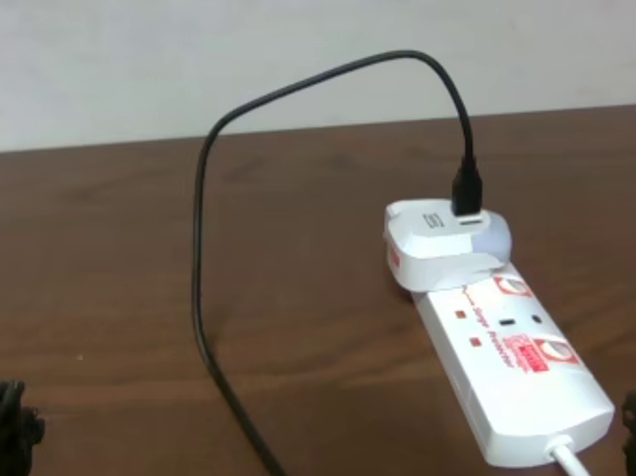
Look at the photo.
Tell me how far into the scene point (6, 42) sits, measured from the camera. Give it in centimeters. 53.6 centimeters
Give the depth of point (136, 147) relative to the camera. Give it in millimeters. 598 millimeters
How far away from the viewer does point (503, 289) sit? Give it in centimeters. 34.7 centimeters
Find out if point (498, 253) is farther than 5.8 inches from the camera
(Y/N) Y
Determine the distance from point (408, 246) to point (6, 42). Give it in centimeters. 42.1 centimeters
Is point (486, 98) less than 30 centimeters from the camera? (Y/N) N
